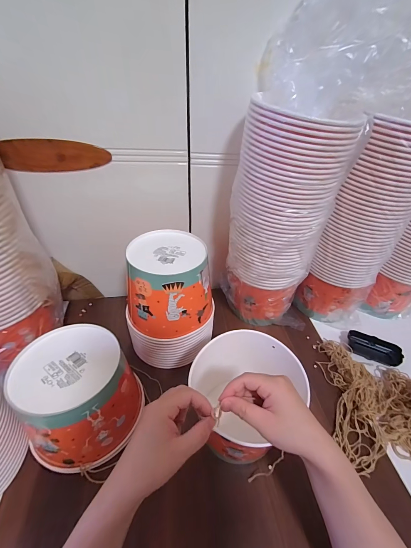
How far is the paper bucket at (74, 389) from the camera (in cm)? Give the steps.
Edge pixels: (44, 334), (107, 461)
Real size ≈ 20.5 cm
Size in the image = √((107 − 44)² + (461 − 334)²) = 142 px
Focal length ≈ 260 px
Depth = focal length × real size / size in the image = 260 × 20.5 / 142 = 37.5 cm
